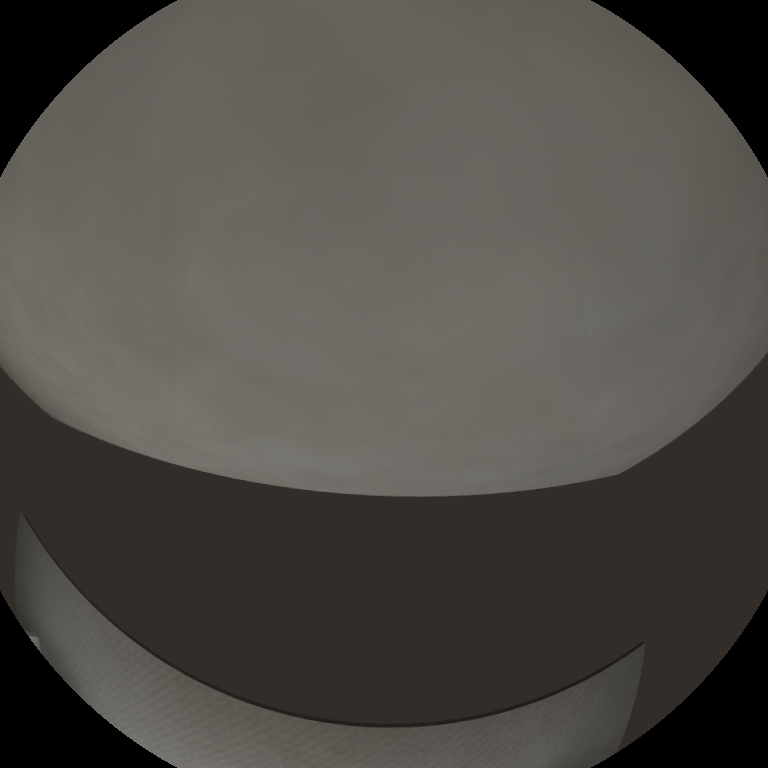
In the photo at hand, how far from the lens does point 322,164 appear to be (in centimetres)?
21.6

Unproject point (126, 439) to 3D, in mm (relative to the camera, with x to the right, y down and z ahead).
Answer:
(-1864, 402, 1220)

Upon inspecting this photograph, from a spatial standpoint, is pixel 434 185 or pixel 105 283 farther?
pixel 105 283

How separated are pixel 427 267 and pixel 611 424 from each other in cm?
91.6

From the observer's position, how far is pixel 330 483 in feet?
4.203

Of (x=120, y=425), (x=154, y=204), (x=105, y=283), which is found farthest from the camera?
(x=120, y=425)

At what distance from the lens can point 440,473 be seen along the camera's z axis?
1.064 meters

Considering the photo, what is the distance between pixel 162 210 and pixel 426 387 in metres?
0.588

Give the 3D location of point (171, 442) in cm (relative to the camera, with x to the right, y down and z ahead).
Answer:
(-111.9, 30.8, 104.5)

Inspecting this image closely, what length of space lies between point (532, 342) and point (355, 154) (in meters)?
0.413

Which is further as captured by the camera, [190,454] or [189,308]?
[190,454]

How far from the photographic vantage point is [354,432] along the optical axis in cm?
74.9

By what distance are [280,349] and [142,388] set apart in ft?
2.096

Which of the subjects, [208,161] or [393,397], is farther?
[393,397]

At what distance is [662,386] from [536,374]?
0.572 metres

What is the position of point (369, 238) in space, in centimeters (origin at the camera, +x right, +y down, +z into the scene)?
(-1.8, -18.4, 29.7)

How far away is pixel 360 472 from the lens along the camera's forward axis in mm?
1079

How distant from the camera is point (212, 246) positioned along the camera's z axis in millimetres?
289

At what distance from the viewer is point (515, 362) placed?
47.5cm

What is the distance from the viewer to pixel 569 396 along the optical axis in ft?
1.853

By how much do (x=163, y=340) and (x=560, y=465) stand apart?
62.24 inches

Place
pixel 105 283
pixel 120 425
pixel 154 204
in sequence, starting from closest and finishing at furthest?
pixel 154 204 → pixel 105 283 → pixel 120 425

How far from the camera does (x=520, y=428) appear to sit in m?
0.709
